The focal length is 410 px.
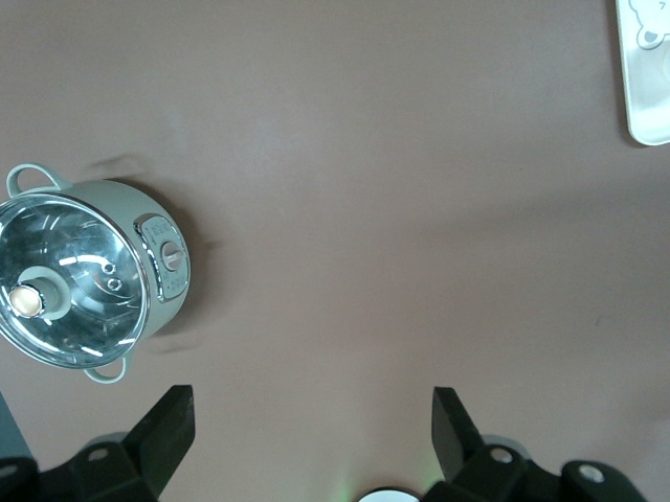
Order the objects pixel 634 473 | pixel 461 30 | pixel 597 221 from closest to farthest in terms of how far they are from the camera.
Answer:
1. pixel 461 30
2. pixel 597 221
3. pixel 634 473

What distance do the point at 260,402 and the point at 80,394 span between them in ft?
1.11

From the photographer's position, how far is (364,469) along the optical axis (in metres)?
0.71

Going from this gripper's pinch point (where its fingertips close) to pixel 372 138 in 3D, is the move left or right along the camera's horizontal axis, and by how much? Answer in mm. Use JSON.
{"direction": "right", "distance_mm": 57}

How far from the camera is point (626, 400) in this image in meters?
0.62

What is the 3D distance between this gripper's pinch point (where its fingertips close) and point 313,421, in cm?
57.6

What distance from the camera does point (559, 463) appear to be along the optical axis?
2.182 feet

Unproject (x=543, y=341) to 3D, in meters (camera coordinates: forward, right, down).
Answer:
(0.614, 0.313, 0.131)

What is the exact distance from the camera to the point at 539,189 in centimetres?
55.7

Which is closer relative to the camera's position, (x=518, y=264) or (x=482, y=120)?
(x=482, y=120)

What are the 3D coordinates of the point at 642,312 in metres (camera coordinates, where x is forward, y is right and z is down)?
(0.587, 0.444, 0.083)

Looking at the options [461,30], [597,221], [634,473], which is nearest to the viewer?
[461,30]

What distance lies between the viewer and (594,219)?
560mm

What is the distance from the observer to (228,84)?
0.56 metres

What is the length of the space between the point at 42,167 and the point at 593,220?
28.69 inches

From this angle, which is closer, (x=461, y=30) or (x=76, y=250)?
(x=461, y=30)

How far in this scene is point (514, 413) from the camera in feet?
2.13

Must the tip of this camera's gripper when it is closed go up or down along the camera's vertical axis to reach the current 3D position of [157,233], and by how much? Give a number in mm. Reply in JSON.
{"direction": "up", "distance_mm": 91}

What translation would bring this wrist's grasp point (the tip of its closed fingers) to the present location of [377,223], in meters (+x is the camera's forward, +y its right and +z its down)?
(0.428, 0.067, -0.109)

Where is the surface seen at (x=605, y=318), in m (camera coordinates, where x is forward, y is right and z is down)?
(0.595, 0.395, 0.093)

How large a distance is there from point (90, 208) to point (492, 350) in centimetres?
59.5

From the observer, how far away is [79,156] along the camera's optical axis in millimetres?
612

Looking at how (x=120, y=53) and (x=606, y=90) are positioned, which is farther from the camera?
(x=120, y=53)

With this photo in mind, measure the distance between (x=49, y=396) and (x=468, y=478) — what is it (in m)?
0.88

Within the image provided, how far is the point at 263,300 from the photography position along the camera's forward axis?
2.112 ft

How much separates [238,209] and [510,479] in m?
0.56

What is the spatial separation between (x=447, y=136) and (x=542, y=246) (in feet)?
0.68
